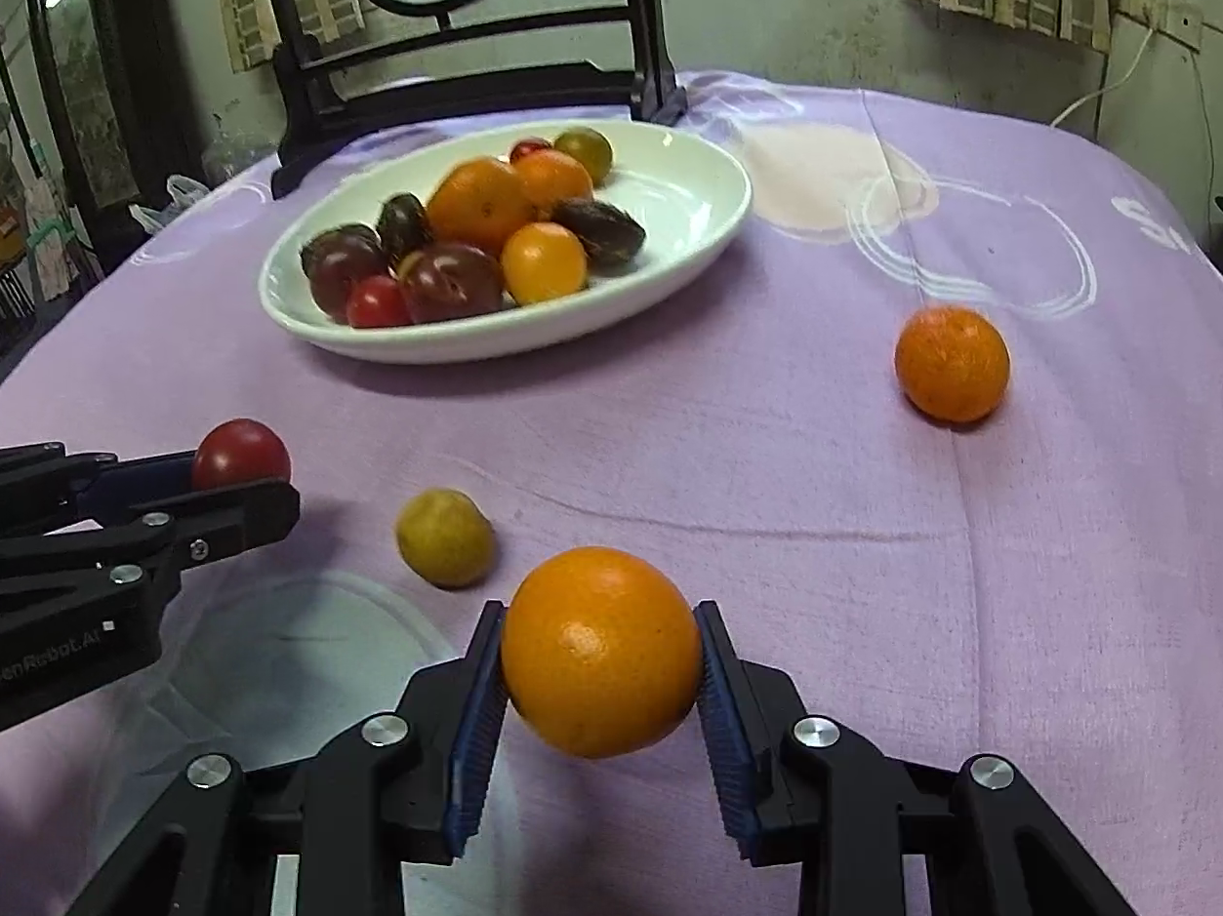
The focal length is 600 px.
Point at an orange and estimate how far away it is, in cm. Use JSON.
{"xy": [601, 654], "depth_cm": 9.3}
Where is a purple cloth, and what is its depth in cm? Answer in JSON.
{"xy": [1014, 622], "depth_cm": 13.9}
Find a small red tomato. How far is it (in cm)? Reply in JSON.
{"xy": [244, 451], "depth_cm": 14.6}
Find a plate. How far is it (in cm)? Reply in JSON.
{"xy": [688, 191], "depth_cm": 30.6}
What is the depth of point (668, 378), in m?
0.222
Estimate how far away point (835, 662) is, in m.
0.143
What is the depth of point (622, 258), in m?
0.255
